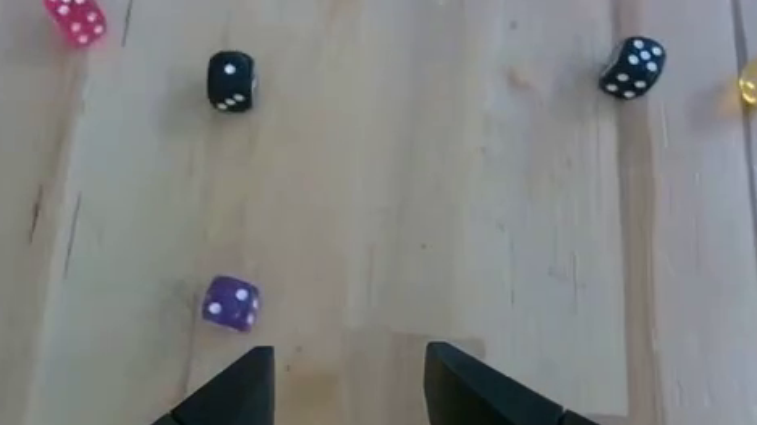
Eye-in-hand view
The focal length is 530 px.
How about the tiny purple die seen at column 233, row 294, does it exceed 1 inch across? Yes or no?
No

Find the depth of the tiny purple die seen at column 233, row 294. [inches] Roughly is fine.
About 6 inches

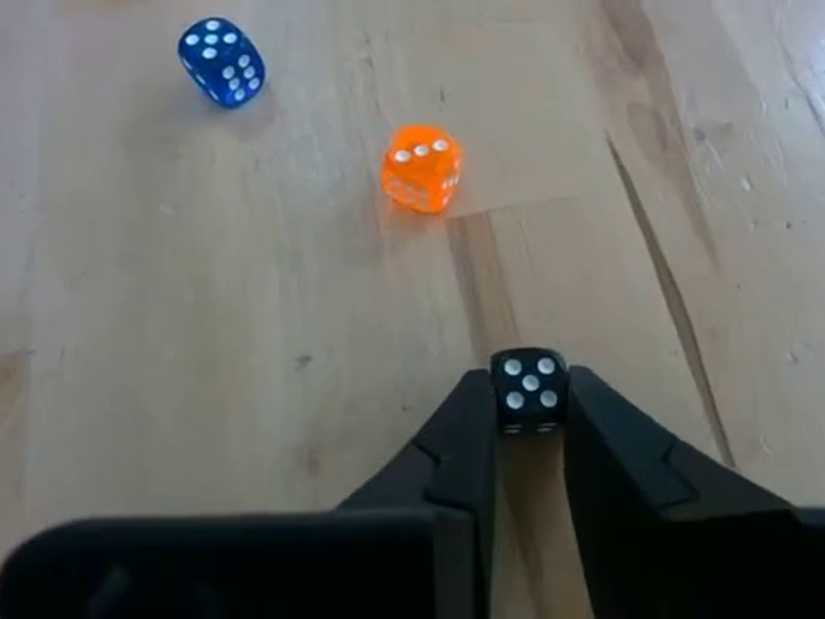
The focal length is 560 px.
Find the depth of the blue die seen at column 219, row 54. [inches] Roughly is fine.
About 5 inches

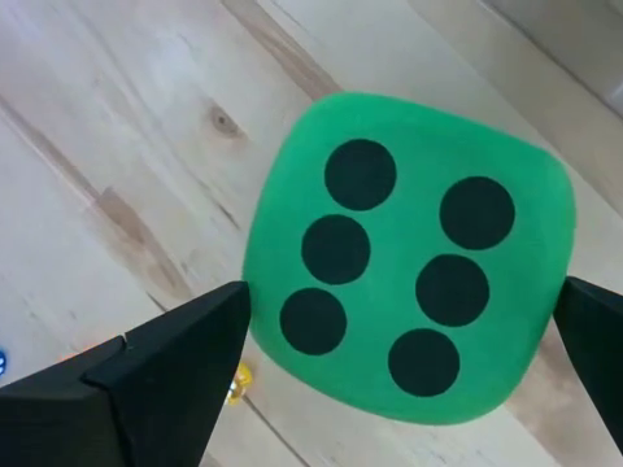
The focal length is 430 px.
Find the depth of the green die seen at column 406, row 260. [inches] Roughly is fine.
About 4 inches

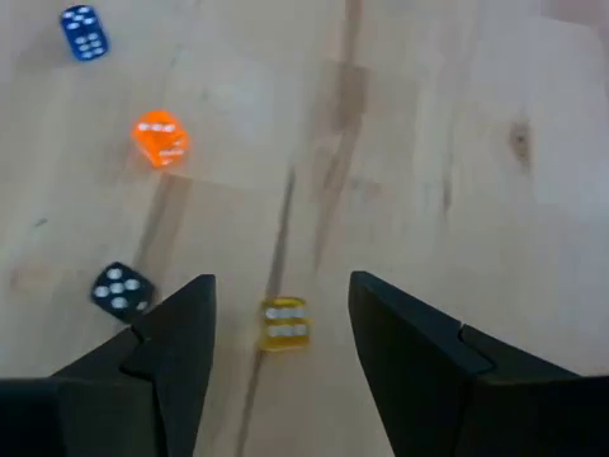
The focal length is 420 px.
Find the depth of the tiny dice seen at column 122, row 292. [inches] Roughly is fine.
About 5 inches

